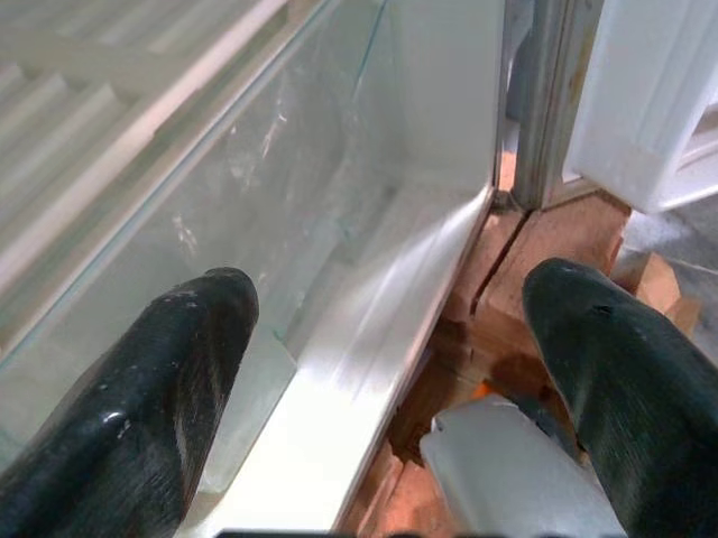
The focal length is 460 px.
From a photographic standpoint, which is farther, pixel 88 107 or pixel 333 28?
pixel 333 28

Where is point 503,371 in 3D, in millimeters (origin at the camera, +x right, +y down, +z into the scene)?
(160, 117, 520)

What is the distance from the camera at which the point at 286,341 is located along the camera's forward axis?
35.3 cm

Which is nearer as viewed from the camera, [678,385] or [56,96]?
[678,385]

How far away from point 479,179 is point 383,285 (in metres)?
0.132

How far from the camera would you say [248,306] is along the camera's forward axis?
95mm

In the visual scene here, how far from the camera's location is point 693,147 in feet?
0.963

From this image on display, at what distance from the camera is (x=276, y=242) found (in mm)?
311

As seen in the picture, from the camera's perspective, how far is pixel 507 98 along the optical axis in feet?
1.137

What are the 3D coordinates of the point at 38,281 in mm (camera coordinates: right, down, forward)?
(-115, 5, 161)

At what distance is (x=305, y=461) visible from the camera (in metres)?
0.323

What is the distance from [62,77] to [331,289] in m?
0.241

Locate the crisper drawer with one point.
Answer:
(258, 212)

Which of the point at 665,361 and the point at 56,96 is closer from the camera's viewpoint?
the point at 665,361

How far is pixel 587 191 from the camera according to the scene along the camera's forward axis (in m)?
0.431

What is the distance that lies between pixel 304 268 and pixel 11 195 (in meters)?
0.204

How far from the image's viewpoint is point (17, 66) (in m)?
0.201

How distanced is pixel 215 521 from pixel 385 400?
14.1cm
